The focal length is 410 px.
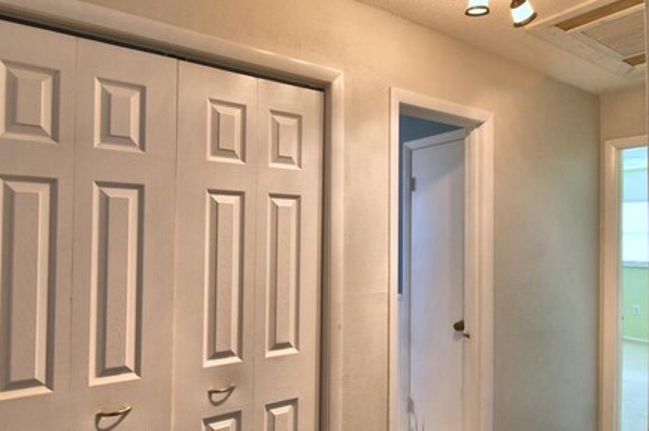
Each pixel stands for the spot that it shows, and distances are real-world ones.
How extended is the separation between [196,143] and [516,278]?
189 cm

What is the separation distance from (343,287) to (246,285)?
0.40m

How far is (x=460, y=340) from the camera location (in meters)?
2.49

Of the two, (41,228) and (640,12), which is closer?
(41,228)

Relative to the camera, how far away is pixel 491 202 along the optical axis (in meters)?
2.24

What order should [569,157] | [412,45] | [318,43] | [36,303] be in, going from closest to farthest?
[36,303]
[318,43]
[412,45]
[569,157]

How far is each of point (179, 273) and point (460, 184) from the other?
1.77m

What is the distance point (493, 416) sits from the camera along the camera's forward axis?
2222 mm

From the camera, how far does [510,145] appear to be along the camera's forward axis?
7.80ft

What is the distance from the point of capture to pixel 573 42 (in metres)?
2.22

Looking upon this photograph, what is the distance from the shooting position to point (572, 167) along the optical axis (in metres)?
2.78

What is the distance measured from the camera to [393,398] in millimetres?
1772

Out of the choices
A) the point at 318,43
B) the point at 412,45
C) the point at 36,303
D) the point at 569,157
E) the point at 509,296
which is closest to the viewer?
the point at 36,303

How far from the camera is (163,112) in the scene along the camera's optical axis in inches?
50.5

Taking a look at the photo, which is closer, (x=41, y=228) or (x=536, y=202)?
(x=41, y=228)

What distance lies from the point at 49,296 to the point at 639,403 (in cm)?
488

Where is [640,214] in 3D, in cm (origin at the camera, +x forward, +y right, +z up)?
(569, 395, 0)

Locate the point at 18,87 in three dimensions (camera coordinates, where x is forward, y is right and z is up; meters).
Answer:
(1.07, -0.84, 0.35)

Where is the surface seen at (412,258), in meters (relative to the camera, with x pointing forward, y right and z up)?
(2.84, 0.57, -0.29)

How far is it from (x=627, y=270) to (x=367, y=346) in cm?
587

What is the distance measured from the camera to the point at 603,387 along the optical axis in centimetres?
291

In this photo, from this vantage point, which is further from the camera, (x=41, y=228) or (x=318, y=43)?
(x=318, y=43)

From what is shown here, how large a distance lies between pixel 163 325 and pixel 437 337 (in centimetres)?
188
